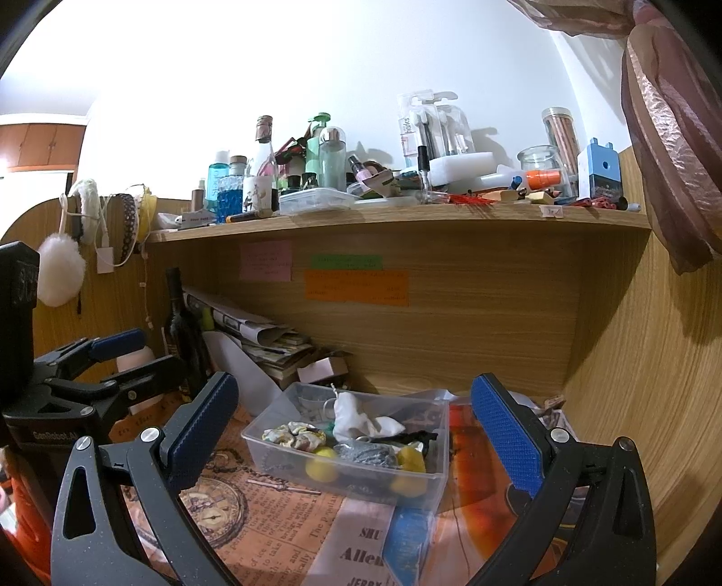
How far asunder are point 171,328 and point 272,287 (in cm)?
24.3

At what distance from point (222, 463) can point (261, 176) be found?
426mm

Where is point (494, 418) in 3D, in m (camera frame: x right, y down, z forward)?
(0.052, 0.044, 0.087)

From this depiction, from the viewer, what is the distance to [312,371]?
0.499 m

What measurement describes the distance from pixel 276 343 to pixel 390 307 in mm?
225

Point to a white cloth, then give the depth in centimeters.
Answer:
(354, 415), 35.6 centimeters

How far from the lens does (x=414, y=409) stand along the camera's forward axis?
403 millimetres

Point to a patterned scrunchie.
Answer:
(296, 435)

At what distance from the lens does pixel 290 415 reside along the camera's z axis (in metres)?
0.432

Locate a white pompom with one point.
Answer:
[61, 271]

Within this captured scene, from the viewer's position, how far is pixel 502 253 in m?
0.413

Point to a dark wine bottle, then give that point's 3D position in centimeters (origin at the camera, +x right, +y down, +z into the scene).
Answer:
(181,329), at (-30.0, 5.4, 41.5)

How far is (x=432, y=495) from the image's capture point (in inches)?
9.70

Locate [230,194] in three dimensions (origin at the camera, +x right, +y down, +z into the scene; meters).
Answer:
(-0.188, -0.159, 0.373)

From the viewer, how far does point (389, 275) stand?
0.494m

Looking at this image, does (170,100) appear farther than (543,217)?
Yes

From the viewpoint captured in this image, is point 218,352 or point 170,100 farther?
point 170,100

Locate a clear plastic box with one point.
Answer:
[406, 485]

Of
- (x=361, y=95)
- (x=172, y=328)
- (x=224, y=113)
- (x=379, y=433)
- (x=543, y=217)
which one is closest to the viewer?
(x=543, y=217)

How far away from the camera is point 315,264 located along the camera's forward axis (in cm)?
54.3

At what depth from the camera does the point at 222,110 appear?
0.590 meters

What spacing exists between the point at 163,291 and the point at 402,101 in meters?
0.589
